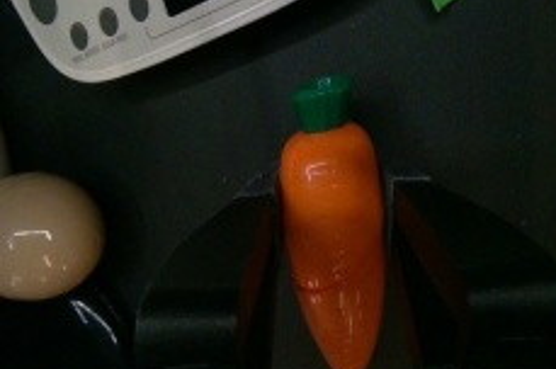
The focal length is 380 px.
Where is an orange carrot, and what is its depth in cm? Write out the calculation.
Position in the image: (333, 212)
Endpoints: (285, 232), (381, 224)
Apparent span = sqrt((381 - 285)^2 + (232 - 224)^2) = 96 px
Actual span ≈ 3.0 cm
Depth = focal length * actual span / apparent span = 380 * 3.0 / 96 = 11.9 cm
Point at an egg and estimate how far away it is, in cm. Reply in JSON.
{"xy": [49, 229], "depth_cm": 13.9}
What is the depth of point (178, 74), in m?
0.157
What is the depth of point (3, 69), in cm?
17.8
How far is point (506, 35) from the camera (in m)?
0.127
